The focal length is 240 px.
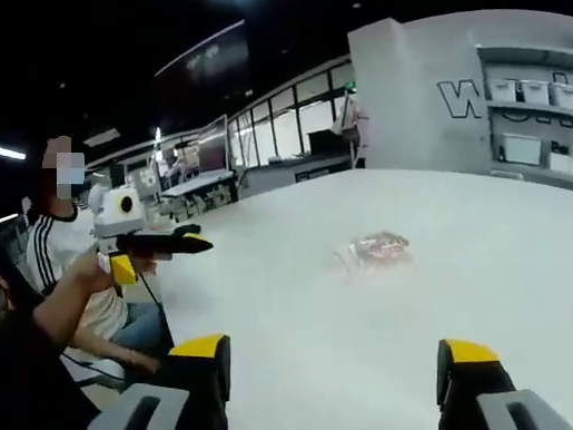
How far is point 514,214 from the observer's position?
353 millimetres

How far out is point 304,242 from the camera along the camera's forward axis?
1.478 feet

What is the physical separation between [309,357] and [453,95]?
2650 mm

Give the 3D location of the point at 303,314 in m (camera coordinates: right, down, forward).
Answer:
(0.016, 0.112, 0.248)

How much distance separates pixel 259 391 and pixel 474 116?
2625mm

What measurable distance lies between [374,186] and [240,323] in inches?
28.79

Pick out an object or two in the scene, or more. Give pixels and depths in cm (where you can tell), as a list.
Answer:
- white table (536,290)
- little bag (372,251): 35.7 cm

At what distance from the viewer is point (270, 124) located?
5.140m

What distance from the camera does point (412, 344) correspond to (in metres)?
0.166

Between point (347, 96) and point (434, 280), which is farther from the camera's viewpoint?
point (347, 96)

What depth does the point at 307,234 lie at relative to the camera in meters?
0.487

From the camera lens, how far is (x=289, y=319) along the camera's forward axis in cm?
24.6

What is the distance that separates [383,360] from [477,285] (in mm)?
161

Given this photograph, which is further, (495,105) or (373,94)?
(373,94)

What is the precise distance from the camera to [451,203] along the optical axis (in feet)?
1.665

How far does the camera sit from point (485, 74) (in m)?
1.381

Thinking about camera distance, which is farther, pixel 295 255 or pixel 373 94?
pixel 373 94

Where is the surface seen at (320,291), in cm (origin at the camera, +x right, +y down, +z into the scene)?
(4.2, 9.7, 28.5)
